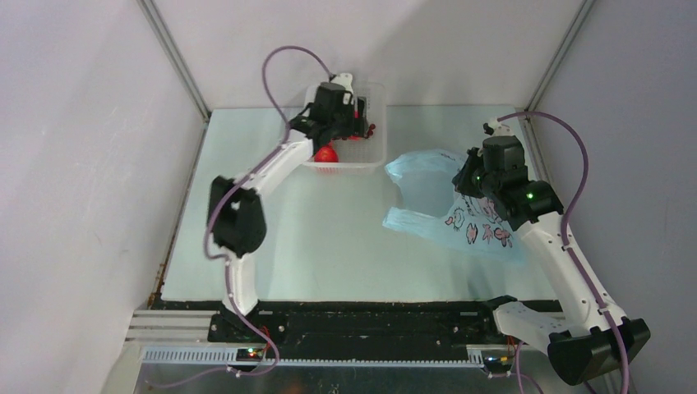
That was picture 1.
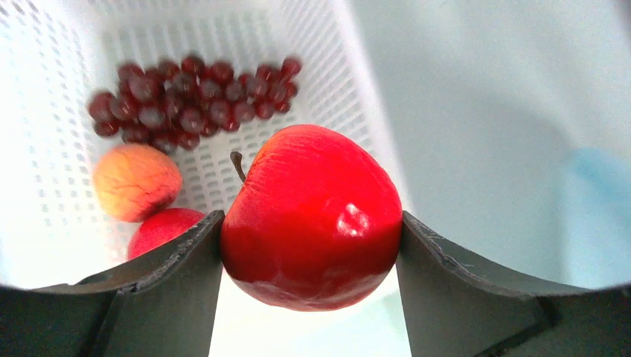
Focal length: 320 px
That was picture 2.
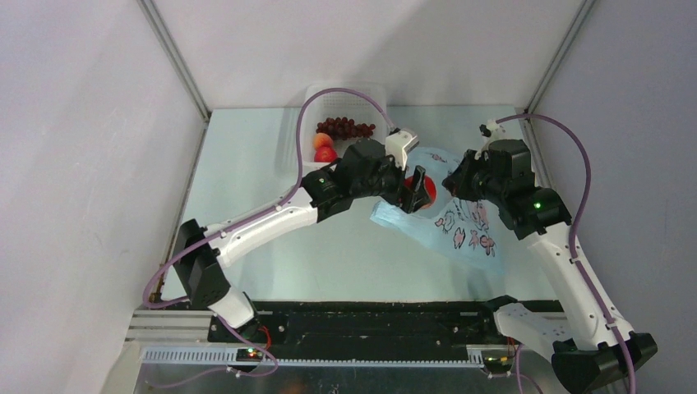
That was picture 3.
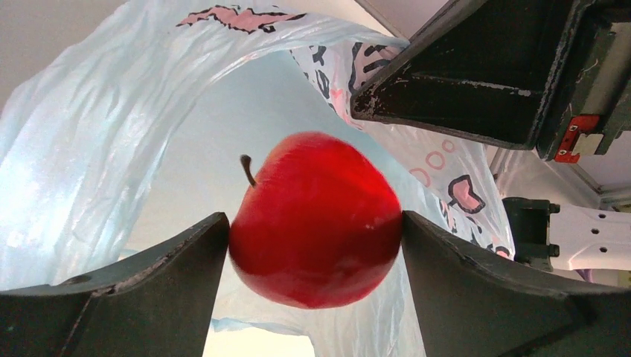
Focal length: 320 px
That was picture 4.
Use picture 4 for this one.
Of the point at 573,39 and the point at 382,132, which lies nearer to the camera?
point at 573,39
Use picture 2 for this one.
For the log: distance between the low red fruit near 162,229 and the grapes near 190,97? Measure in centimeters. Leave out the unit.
11.4
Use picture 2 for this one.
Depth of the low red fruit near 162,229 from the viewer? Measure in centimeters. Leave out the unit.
24.4
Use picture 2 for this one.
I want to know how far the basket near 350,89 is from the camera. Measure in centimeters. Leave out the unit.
27.2
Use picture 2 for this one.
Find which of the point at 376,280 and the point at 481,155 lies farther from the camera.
point at 481,155
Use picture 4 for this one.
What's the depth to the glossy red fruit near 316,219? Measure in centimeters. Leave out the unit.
11.6
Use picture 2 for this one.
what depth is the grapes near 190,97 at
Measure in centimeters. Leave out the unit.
27.7
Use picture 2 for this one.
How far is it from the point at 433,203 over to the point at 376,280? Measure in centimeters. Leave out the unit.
27.3
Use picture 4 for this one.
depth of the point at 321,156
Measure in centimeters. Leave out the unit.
12.9
